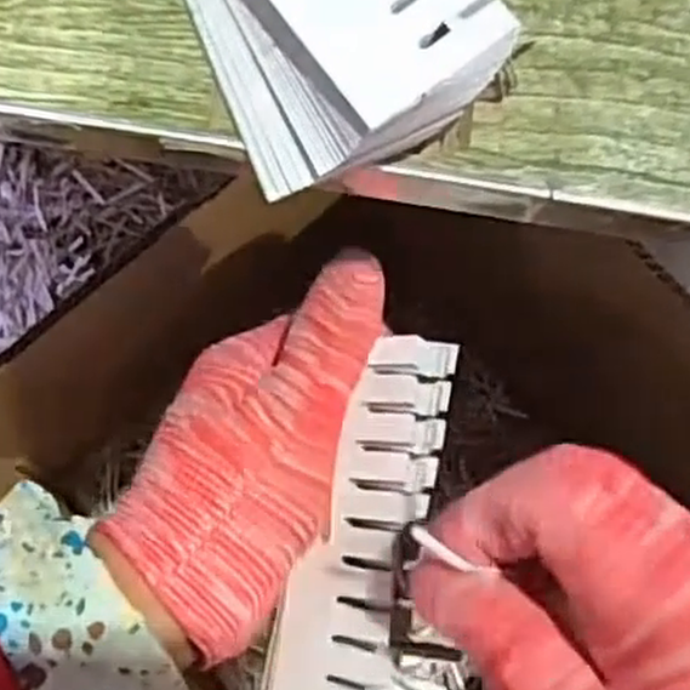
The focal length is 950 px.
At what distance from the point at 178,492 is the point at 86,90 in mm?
110

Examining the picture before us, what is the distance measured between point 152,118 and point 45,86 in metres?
0.029

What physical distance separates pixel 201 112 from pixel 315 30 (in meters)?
0.037

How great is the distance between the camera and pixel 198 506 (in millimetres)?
261

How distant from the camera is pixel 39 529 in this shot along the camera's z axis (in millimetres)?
265

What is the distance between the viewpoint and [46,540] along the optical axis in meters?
0.261

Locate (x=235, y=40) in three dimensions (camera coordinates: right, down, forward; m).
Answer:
(-0.028, -0.075, 0.240)

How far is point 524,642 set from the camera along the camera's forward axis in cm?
23.2

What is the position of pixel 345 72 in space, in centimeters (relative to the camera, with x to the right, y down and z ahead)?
(-0.1, -6.1, 21.9)

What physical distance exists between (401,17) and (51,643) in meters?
0.180

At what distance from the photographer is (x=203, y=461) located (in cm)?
26.6

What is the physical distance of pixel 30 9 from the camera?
0.797 ft

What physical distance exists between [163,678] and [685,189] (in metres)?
0.193

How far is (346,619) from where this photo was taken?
0.278 m

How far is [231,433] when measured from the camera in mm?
268

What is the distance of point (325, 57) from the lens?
0.725 feet

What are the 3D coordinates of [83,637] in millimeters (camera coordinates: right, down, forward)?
(-71, 79, 247)
